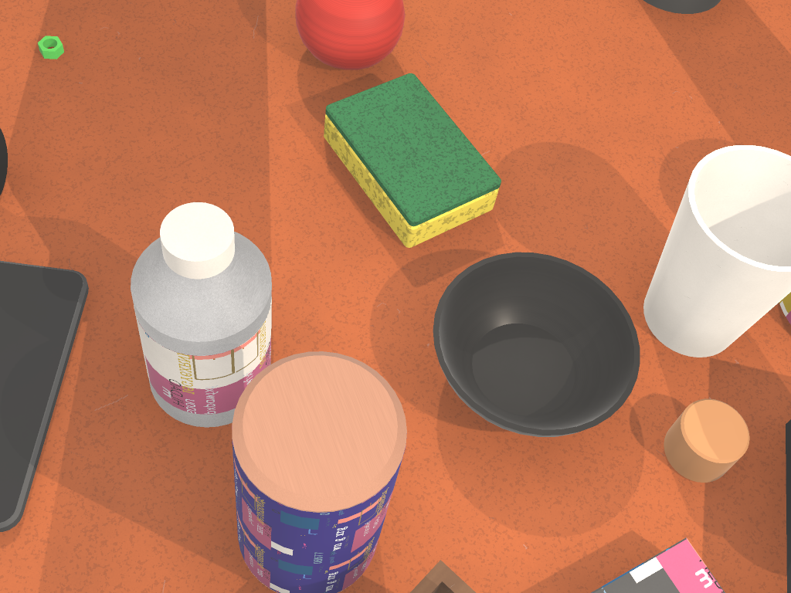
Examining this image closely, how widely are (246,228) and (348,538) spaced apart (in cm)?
22.7

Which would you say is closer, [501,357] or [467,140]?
[501,357]

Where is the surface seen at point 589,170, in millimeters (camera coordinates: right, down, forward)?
(119, -78, 623)

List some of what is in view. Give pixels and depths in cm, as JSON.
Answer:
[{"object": "cup", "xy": [711, 276], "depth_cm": 48.9}, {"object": "nut", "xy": [51, 43], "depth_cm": 62.6}]

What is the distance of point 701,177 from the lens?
50.6cm

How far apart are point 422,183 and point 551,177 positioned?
0.310 ft

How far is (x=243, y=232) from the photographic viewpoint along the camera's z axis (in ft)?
1.869

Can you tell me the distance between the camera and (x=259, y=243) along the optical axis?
1.861ft

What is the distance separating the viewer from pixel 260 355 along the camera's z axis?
47.5 cm

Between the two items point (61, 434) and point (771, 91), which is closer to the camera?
point (61, 434)

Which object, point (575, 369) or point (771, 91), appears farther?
point (771, 91)

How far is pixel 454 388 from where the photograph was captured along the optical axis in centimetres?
49.2

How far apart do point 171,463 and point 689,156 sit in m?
0.369

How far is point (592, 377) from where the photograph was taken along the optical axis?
1.747 feet

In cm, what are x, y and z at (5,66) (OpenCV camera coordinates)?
(-23.6, -14.0, 61.5)

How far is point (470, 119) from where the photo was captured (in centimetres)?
63.5

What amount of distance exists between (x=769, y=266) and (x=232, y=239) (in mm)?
245

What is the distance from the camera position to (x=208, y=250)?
16.23 inches
